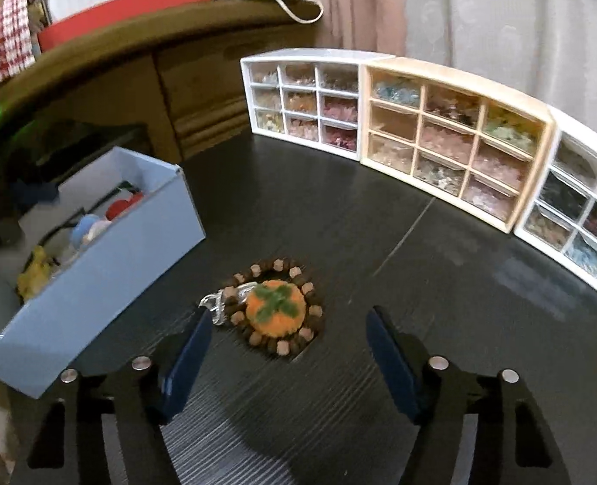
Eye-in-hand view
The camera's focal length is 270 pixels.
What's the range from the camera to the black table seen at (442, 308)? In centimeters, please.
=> 15.8 centimeters
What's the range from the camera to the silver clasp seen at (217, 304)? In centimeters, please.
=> 15.8 centimeters
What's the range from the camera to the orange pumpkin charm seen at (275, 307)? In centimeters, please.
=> 14.7 centimeters
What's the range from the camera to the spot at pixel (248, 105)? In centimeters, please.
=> 34.3 centimeters
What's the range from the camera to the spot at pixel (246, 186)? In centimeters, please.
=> 27.4 centimeters
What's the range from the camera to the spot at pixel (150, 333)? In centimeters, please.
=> 15.9 centimeters
